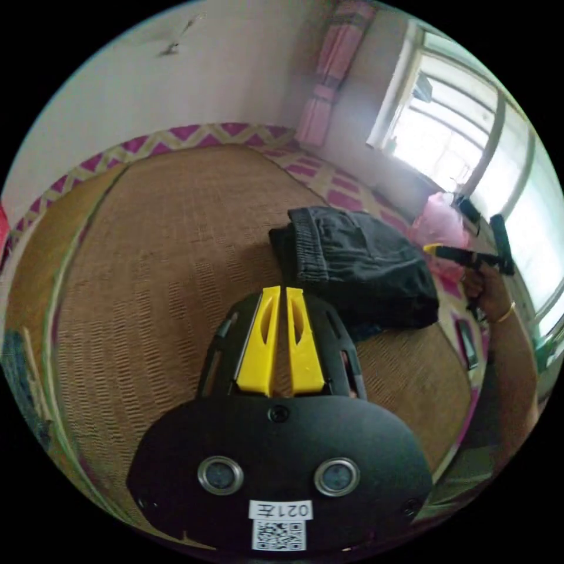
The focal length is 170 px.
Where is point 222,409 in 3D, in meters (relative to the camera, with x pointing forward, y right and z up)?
(0.047, -0.022, -0.043)

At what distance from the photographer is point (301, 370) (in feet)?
0.221

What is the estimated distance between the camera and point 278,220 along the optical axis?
39.6cm

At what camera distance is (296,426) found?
42 millimetres

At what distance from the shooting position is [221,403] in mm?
49

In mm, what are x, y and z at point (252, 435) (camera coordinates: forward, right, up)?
(39, -10, -46)

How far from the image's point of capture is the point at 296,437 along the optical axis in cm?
3.9

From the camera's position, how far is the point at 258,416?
45 millimetres

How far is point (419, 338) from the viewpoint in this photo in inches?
9.70

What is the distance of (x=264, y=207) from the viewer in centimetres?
42.6

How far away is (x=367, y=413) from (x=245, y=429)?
42mm

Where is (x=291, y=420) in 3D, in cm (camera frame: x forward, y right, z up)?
(4.4, 0.2, -4.3)

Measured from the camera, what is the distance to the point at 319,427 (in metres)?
0.042
